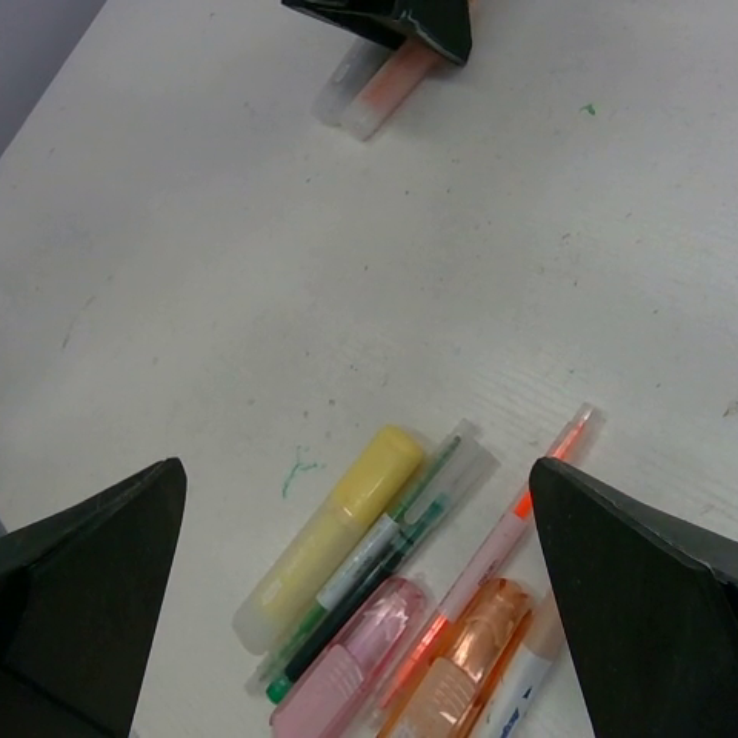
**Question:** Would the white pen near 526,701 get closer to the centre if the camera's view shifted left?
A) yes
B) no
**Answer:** B

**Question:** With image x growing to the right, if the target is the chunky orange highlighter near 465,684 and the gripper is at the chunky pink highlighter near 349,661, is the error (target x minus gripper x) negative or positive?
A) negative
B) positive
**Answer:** B

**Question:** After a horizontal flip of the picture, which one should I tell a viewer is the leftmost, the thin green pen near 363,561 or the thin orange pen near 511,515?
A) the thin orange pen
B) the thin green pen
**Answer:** A

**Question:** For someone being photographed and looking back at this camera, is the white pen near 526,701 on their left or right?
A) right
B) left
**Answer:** B

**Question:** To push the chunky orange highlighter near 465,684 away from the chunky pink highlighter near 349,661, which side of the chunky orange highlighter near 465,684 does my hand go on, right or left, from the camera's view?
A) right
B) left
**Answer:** B

